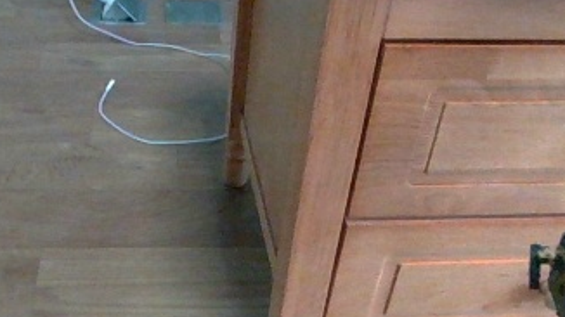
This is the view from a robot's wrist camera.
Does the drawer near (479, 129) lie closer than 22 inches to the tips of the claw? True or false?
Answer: True.
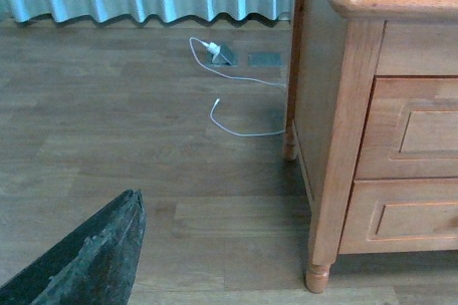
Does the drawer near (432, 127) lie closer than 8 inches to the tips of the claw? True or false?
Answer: False.
